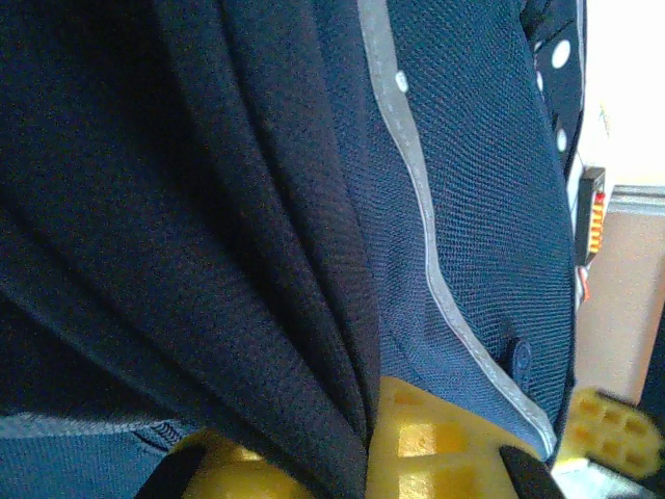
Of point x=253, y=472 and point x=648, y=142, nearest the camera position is point x=253, y=472.
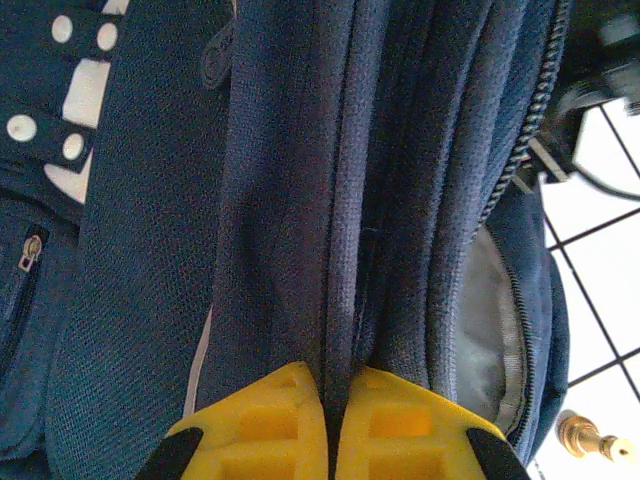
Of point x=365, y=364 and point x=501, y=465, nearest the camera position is point x=501, y=465.
